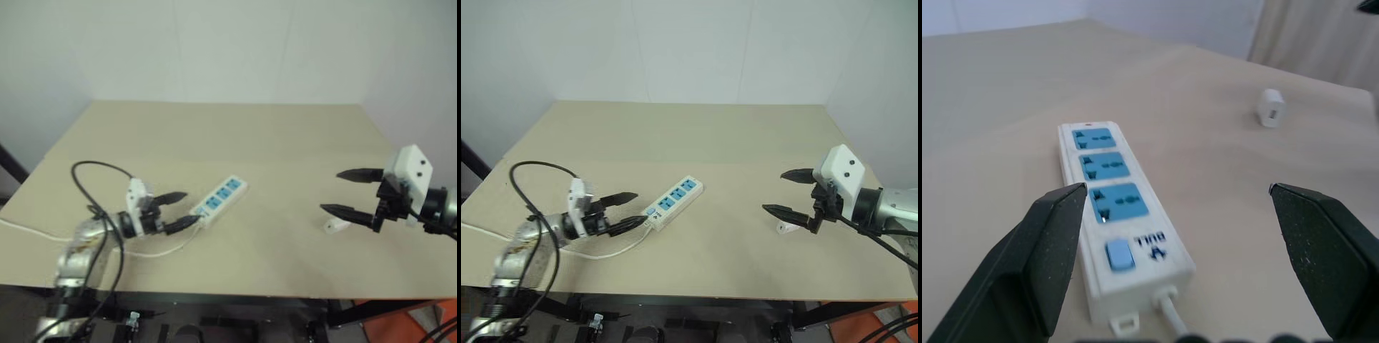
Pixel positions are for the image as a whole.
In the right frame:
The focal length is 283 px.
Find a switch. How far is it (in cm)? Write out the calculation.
Position in the image: (1118, 254)
Endpoints: (1115, 240), (1124, 271)
Size in pixels = sqrt((1124 - 1115)^2 + (271 - 240)^2) = 32 px
True size: about 1.8 cm
Distance = focal length * true size / size in pixels = 283 * 1.8 / 32 = 15.9 cm
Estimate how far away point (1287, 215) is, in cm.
9.3
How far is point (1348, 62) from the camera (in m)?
1.023
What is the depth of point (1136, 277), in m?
0.144
